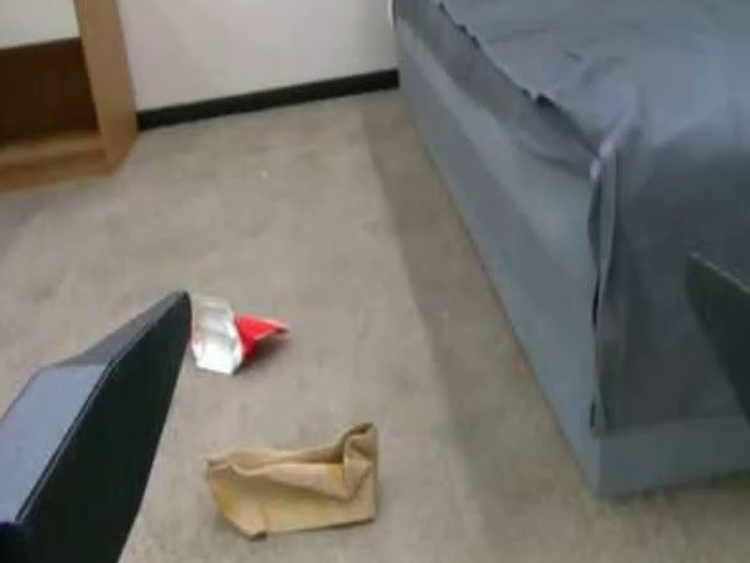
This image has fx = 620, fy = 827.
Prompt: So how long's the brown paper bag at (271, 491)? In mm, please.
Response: Approximately 170mm.

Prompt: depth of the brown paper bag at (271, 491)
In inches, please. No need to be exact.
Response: About 26in from the camera.

